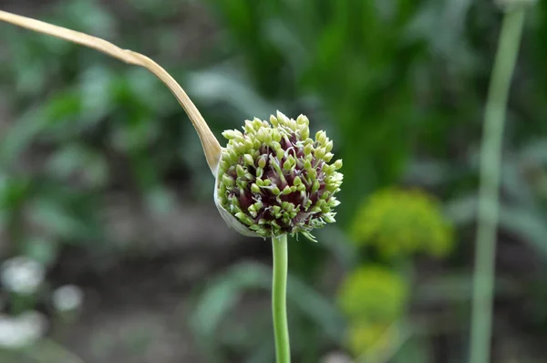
**Question:** Range to the yellow flower at (x=403, y=223)?
**Answer:** The depth is 64.4cm.

**Question:** Depth to the surface at (x=283, y=73), please.
**Answer:** I'd estimate 89.0cm.

**Question:** What is the distance between the camera and the surface at (x=273, y=217)?
**Answer:** Estimated at 26.8cm.

**Question:** In terms of distance to the camera, which is greater: the surface at (x=287, y=170) or the surface at (x=544, y=32)?
**Answer:** The surface at (x=544, y=32) is further.

**Question:** Straight-line distance, the surface at (x=287, y=170) to the yellow flower at (x=403, y=223)?
**Answer:** Somewhere around 38.5cm.

